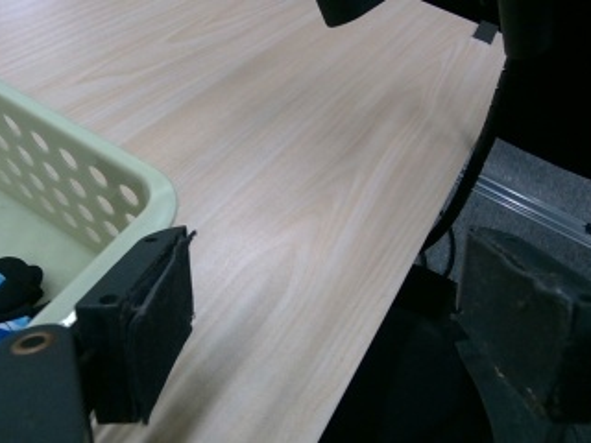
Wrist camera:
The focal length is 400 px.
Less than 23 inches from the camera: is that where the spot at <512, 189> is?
no
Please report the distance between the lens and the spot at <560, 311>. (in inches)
2.6 inches
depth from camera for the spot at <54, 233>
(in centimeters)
20.4 centimeters
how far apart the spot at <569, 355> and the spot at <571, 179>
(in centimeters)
157.4 centimeters
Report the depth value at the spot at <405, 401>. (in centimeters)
29.0 centimeters
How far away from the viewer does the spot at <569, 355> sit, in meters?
0.065 meters
